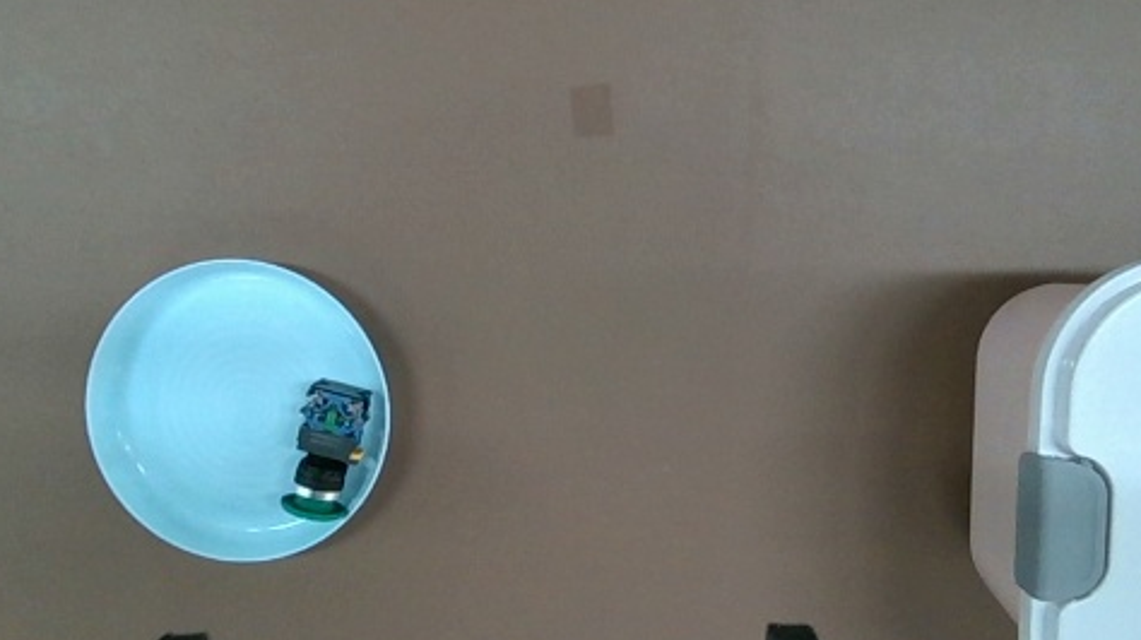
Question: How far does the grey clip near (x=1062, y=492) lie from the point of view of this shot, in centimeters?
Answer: It's about 40.6 cm away.

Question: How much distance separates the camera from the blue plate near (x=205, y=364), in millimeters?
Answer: Roughly 570 mm from the viewpoint.

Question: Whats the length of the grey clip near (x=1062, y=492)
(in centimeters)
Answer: 6.3 cm, roughly.

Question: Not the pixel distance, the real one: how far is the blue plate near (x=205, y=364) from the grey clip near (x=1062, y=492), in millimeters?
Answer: They're about 468 mm apart.

